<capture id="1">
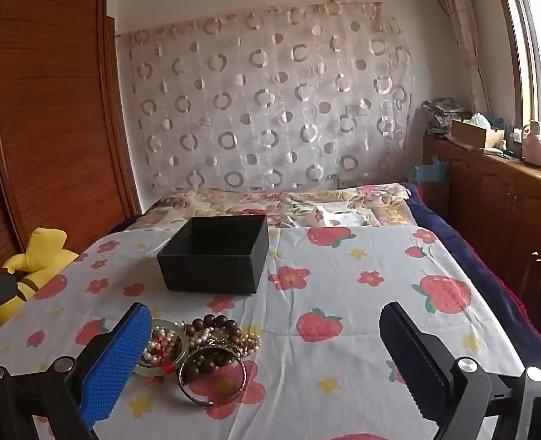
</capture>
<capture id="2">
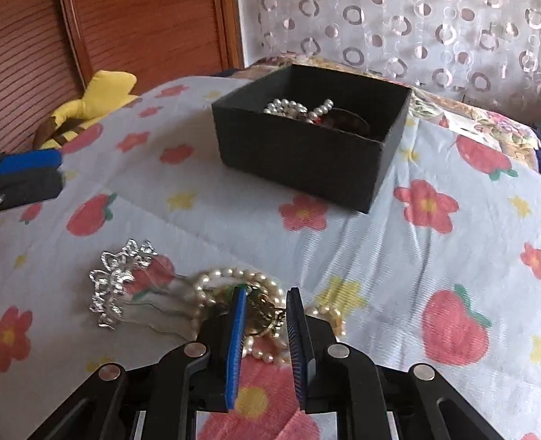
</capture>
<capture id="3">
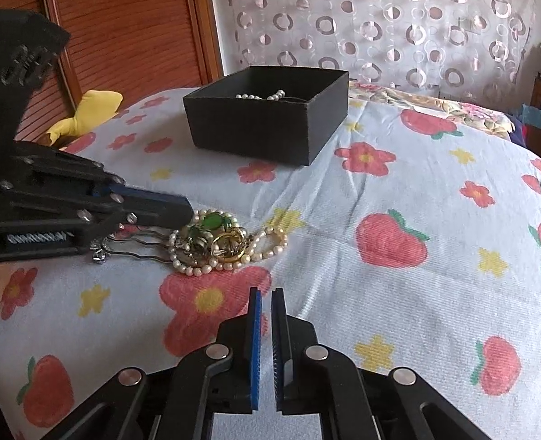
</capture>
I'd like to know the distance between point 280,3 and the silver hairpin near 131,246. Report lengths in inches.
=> Close to 85.0 in.
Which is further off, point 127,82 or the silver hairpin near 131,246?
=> Looks like point 127,82.
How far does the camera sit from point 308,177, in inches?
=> It's 8.8 in away.
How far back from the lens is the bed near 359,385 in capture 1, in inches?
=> 8.0 in or so.
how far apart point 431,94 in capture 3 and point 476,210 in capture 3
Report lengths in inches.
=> approx 77.8 in
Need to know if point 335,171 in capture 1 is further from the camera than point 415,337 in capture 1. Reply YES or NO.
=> YES
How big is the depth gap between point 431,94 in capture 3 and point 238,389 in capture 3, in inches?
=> Point 431,94 in capture 3 is farther by 61.5 in.
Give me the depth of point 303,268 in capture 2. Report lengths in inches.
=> Depth: 6.3 in.
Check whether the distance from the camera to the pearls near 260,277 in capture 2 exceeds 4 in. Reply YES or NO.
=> YES
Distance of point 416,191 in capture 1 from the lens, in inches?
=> Somewhere near 53.6 in.
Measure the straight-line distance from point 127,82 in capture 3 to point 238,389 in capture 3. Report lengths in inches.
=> My estimate is 44.1 in.
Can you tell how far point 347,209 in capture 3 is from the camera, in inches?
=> 7.5 in.
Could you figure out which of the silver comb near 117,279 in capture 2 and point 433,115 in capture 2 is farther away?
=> Point 433,115 in capture 2, I'd say.
